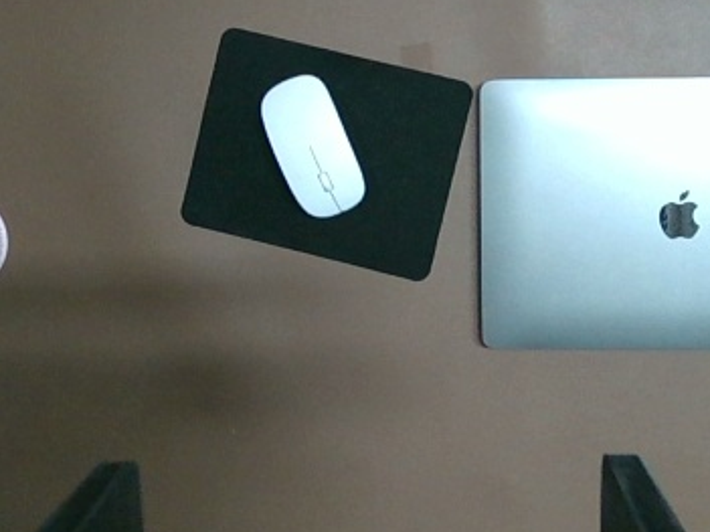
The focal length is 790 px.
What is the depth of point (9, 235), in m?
0.65
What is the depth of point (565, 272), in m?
0.61
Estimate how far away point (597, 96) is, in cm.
60.4
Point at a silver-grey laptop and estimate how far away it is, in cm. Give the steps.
Position in the image: (664, 211)
Opposite edges: (678, 79), (678, 346)
Apparent size = 346 - 79 = 267 px
Actual size ≈ 20.7 cm
Distance from the camera = focal length * actual size / apparent size = 790 * 20.7 / 267 = 61.2 cm
